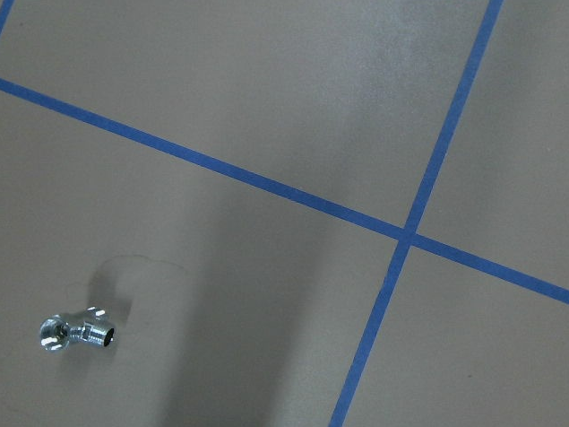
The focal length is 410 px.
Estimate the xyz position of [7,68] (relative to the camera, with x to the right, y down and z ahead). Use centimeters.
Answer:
(-24.7, -12.9, 36.7)

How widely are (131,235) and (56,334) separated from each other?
9.3 centimetres

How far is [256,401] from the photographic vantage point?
1.105ft

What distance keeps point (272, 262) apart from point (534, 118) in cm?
24.0

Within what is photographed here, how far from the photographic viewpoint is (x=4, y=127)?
1.196 feet

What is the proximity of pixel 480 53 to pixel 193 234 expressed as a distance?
0.278 meters

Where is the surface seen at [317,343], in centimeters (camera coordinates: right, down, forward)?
(2.7, 10.5, 33.5)

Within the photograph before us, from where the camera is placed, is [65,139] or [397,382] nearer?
[397,382]

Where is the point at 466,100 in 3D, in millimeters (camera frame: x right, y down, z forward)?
(147, -91, 334)

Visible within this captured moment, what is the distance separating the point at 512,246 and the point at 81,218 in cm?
35.7

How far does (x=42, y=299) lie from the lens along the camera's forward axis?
0.355 metres

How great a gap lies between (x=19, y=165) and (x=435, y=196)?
1.170 ft

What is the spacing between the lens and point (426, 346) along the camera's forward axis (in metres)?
0.329

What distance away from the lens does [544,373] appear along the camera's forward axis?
1.053 ft

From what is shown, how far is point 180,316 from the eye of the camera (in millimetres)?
345

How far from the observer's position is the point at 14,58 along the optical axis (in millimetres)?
367

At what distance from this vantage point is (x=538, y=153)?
12.92 inches

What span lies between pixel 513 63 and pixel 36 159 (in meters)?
0.410

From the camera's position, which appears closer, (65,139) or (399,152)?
(399,152)

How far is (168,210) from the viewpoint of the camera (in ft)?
1.147
